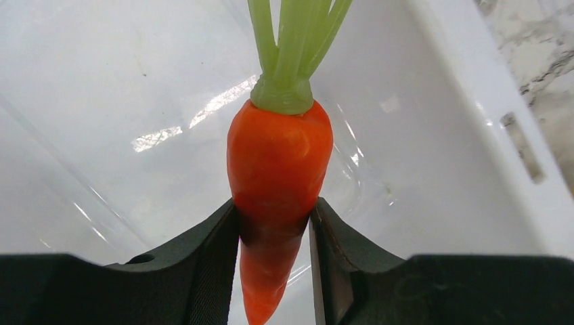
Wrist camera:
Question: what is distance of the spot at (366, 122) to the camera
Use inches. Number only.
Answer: 10.5

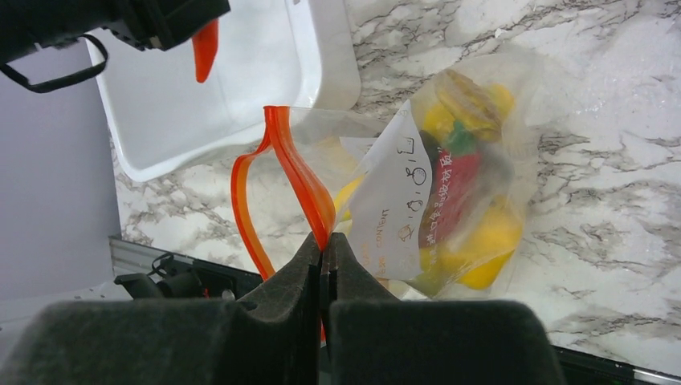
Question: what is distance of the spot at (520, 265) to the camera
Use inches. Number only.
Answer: 13.9

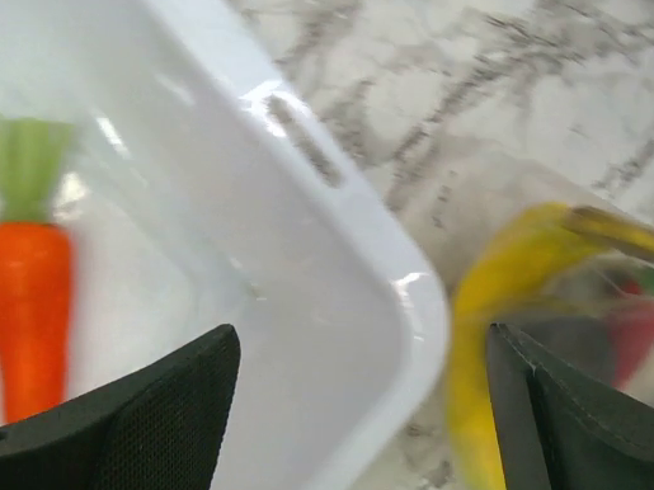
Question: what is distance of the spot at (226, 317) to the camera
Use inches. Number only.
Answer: 13.3

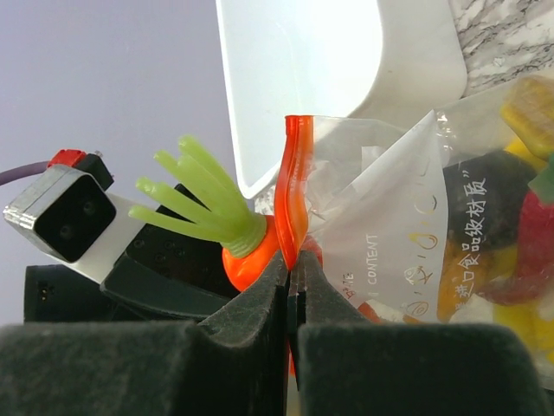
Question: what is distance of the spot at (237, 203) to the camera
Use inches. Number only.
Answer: 6.6

